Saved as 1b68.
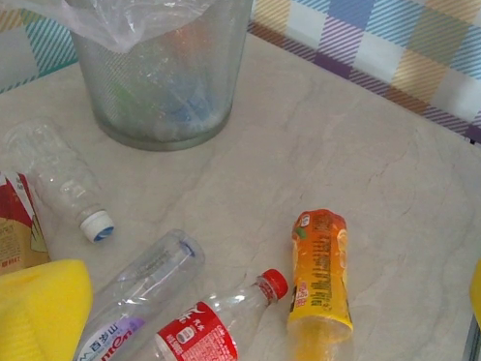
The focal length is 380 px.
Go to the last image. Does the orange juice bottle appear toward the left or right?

right

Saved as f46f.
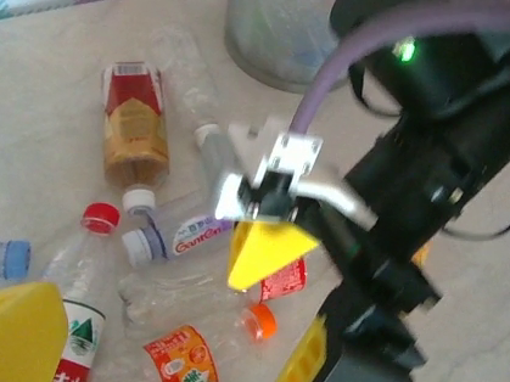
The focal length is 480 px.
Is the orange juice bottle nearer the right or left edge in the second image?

left

